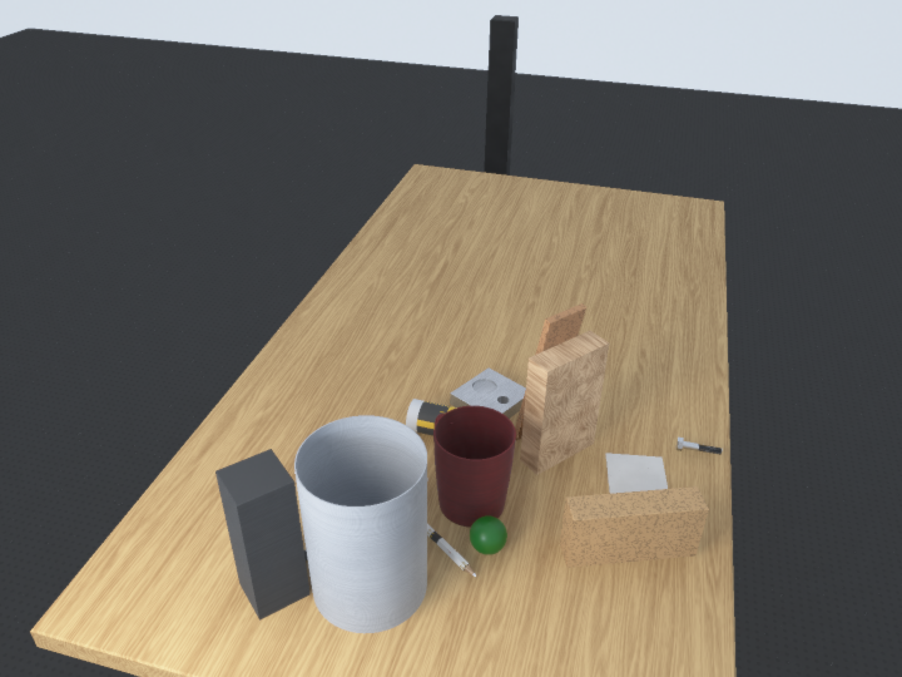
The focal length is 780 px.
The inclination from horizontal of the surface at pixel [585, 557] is 90 deg.
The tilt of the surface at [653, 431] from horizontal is 0 deg.
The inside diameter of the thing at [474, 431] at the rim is 90 millimetres.
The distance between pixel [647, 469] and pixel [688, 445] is 71 millimetres.
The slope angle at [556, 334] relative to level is 79 deg.
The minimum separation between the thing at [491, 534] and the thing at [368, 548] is 56 millimetres.
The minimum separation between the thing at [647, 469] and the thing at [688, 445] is 25 millimetres.
